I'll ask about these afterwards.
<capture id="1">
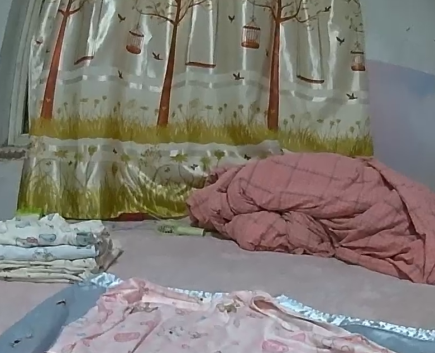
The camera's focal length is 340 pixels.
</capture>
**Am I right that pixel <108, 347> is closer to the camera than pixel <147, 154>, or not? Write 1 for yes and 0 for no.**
1

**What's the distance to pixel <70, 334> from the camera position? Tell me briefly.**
0.332 metres.

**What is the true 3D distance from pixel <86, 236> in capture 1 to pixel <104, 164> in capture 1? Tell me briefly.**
Estimated: 0.758 metres.

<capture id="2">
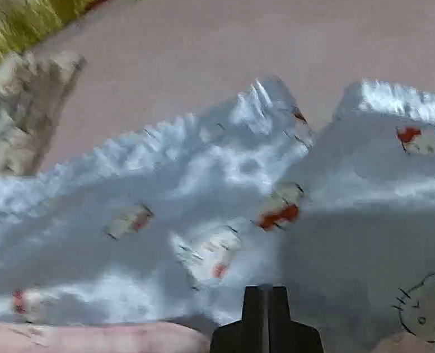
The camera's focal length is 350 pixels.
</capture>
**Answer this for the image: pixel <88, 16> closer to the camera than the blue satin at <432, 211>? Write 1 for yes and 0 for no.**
0

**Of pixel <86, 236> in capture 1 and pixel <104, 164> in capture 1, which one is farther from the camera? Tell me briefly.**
It's pixel <104, 164> in capture 1.

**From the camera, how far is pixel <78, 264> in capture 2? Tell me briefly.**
Around 0.184 metres.

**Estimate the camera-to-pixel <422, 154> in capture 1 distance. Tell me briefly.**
1.378 metres, roughly.

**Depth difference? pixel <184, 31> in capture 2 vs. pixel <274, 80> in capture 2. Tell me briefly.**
Estimated 0.194 metres.

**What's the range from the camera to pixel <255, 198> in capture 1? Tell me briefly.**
It's about 1.021 metres away.

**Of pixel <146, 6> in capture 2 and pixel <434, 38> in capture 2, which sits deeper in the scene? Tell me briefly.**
The farther one is pixel <146, 6> in capture 2.

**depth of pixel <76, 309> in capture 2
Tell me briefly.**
It's 0.162 metres away.

